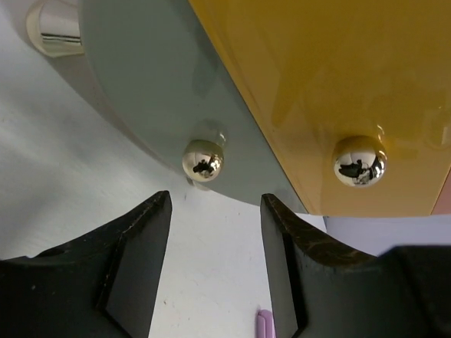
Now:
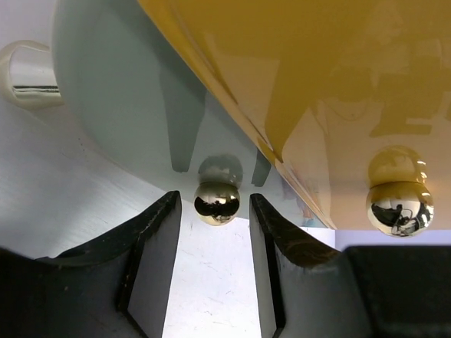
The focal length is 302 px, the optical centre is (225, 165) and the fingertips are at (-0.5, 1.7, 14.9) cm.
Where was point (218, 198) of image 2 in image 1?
[204, 156]
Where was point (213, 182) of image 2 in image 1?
[201, 140]
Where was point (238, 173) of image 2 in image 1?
[227, 134]
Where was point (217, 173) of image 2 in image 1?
[207, 133]
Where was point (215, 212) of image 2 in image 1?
[200, 168]
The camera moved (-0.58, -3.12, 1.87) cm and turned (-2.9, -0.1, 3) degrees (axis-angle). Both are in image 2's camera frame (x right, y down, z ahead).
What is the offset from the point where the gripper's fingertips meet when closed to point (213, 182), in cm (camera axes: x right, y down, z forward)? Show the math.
Match in image 1: (201, 140)
Lens distortion: small
Without the rotation = (201, 140) rotated by (2.9, 0.1, -3) degrees = (200, 126)
Parallax in y = 126 - 182 = -56 px
Pixels from centre = 126 - 165 = -39 px
Depth = (focal length · move down - pixels from centre · move ahead) / parallax = (302 · (-3.12) - (-39) · 1.87) / (-56) = (-942.24 - (-72.93)) / (-56) = -869.31 / (-56) = 15.5 cm
Right of the camera = (x - centre x) · depth / focal length = (213 - 225) · 15.5 / 302 = -0.6 cm
Down from the camera = (y - centre y) · depth / focal length = (182 - 165) · 15.5 / 302 = 0.9 cm
Offset = (right, down, depth) - fingertips = (-0.6, 0.9, 15.5) - (-0.5, 1.7, 14.9) = (-0.1, -0.8, 0.6) cm
If I closed now, would that point be between the fingertips? maybe
